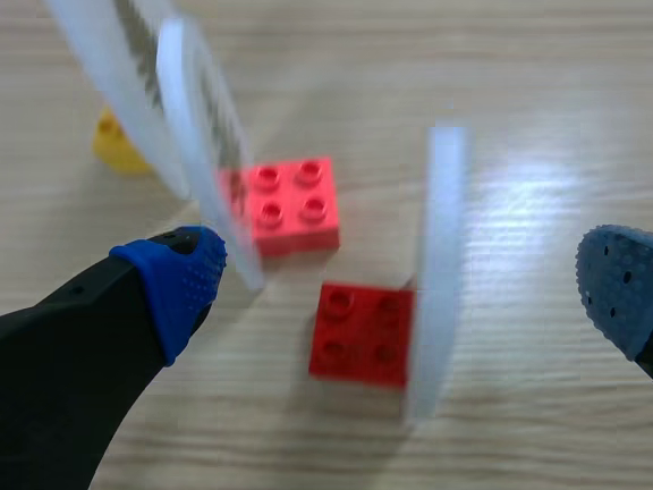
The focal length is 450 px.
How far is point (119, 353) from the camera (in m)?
0.078
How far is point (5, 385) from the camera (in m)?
0.057
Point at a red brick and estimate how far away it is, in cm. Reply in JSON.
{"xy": [363, 335], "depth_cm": 15.2}
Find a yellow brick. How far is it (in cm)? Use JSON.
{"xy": [119, 152], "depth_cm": 18.4}
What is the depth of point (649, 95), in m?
0.223
